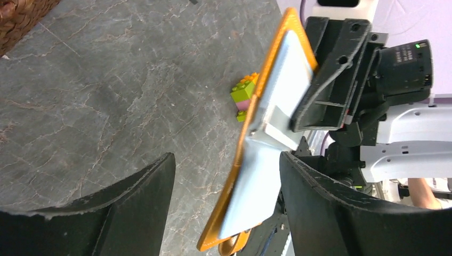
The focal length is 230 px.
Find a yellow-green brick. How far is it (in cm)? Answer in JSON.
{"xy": [243, 88], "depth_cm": 37.3}
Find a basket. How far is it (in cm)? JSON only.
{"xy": [22, 13], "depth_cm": 13.8}
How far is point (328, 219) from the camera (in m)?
0.076
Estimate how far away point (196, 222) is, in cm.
29.7
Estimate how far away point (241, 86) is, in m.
0.380
